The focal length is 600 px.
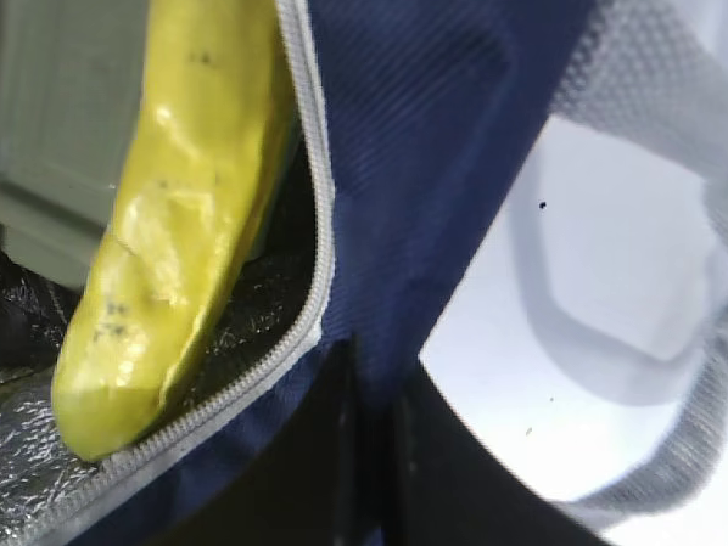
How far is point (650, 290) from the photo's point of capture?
189 mm

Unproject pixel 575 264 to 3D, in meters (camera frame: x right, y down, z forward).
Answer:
(0.069, -0.003, 0.196)

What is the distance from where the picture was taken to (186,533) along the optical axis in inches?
2.45

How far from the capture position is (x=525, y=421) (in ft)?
0.699

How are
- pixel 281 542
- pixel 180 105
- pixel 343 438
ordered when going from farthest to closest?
1. pixel 180 105
2. pixel 343 438
3. pixel 281 542

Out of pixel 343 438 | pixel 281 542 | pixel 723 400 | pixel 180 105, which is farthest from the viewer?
pixel 723 400

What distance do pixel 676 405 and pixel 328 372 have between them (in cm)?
14.4

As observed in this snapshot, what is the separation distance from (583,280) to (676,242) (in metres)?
0.029

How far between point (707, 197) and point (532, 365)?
7.7 cm

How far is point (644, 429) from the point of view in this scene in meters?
0.199

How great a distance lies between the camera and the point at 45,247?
0.656 feet

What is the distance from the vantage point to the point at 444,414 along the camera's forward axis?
0.089 m

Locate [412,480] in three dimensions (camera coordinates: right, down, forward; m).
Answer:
(0.006, 0.025, 0.073)

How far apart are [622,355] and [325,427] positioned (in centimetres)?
14.3

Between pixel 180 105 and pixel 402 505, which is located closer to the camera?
pixel 402 505

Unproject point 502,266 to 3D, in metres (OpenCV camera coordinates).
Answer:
(0.048, -0.002, 0.205)

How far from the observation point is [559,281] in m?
0.199

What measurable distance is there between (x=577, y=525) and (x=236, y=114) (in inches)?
3.97

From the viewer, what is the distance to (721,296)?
182mm

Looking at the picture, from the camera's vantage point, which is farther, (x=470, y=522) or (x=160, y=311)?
(x=160, y=311)

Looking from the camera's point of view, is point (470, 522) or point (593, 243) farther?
point (593, 243)

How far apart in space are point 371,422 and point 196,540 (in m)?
0.041

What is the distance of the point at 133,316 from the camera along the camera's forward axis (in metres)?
0.143
